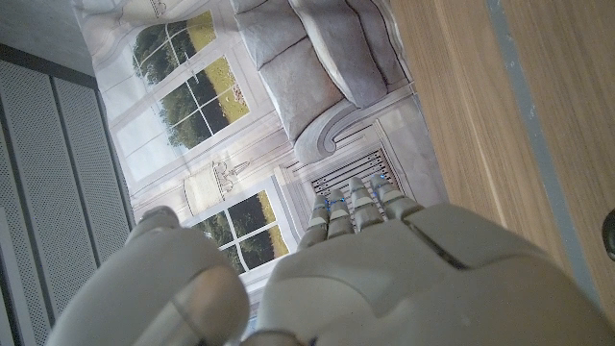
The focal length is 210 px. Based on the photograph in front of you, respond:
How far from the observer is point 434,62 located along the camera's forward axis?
1.227ft

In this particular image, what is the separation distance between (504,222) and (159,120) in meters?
0.805

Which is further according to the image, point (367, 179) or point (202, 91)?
point (202, 91)

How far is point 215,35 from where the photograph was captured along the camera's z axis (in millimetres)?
557

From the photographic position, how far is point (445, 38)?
12.77 inches

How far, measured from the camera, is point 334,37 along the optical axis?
50.5 centimetres

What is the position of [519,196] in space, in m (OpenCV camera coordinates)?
(0.262, 0.015, 0.264)

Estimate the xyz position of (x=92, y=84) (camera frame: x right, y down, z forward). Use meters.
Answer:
(-1.254, -0.532, 1.238)

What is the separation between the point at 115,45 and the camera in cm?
64.7

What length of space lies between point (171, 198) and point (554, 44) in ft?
2.527

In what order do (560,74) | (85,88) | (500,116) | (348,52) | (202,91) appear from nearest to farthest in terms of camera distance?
(560,74)
(500,116)
(348,52)
(202,91)
(85,88)

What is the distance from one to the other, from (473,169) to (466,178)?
1.19 inches

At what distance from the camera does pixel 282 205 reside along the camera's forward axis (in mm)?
546

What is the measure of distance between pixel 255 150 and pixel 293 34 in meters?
0.279

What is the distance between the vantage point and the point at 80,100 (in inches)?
46.05

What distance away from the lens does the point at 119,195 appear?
4.012 ft

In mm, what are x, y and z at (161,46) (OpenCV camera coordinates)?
(-409, -351, 594)

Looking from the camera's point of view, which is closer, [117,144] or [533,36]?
[533,36]

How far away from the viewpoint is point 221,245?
0.583 meters

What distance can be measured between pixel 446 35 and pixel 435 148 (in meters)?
0.207

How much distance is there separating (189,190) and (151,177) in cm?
13.4

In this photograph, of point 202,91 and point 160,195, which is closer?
point 202,91

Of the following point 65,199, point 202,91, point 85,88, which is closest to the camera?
point 202,91
